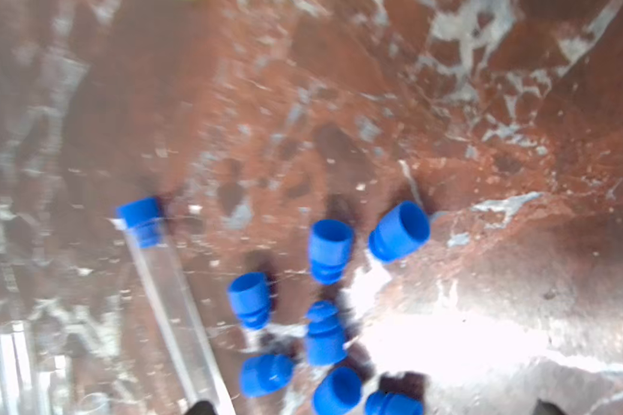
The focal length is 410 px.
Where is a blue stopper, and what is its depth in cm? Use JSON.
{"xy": [402, 232], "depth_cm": 13.4}
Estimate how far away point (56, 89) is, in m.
0.205
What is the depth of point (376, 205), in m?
0.150
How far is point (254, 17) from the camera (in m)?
0.152
